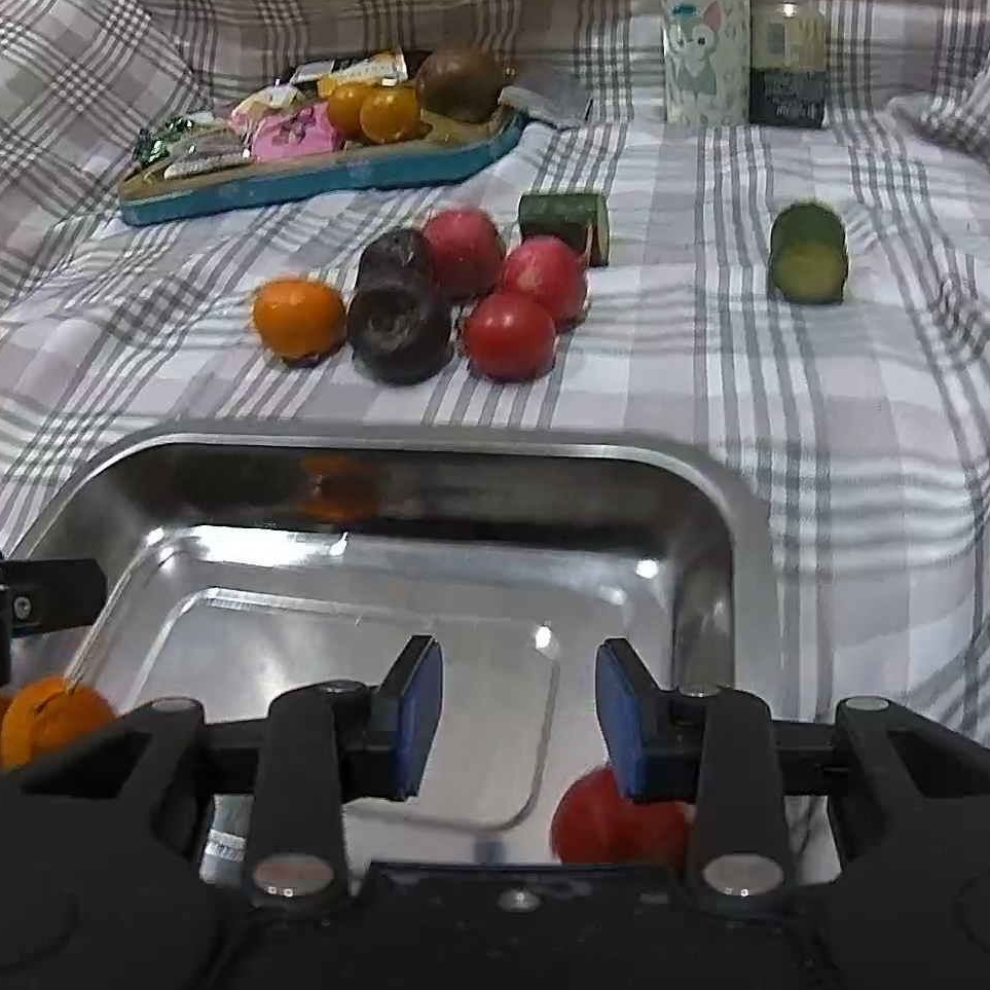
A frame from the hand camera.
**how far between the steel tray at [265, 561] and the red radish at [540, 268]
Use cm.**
The red radish at [540, 268] lies at a distance from the steel tray at [265, 561] of about 15.5 centimeters.

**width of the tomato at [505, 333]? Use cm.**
The tomato at [505, 333] has a width of 3.5 centimeters.

